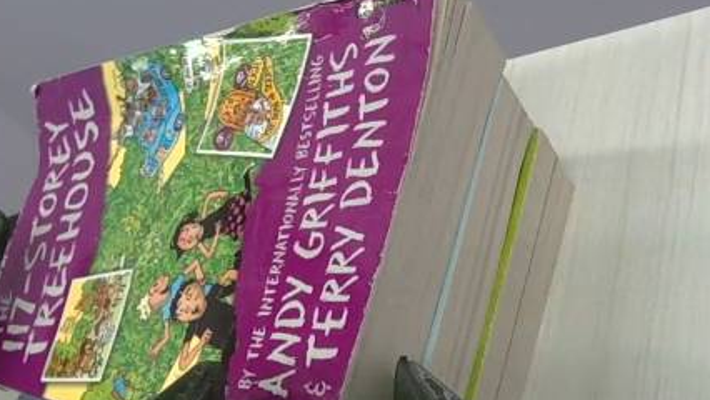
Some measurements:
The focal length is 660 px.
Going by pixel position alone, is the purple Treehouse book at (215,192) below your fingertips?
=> No.
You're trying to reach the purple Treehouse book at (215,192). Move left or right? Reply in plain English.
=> Horizontally, the purple Treehouse book at (215,192) is offset from the gripper to the left.
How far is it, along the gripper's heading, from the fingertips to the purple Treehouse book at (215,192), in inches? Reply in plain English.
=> The axial distance from the jaws to the purple Treehouse book at (215,192) is 2.5 inches.
